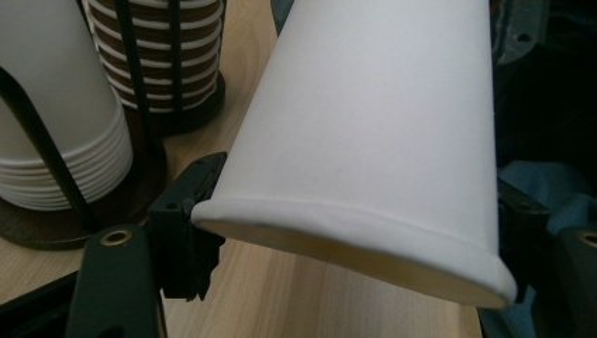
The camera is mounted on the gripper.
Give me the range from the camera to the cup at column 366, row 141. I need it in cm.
5.8 cm
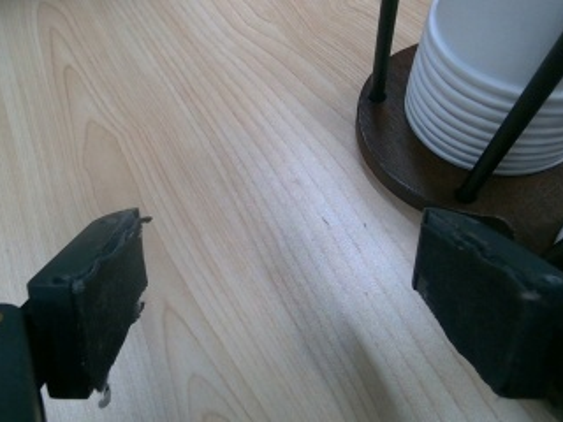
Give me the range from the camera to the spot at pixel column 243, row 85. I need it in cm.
21.9 cm
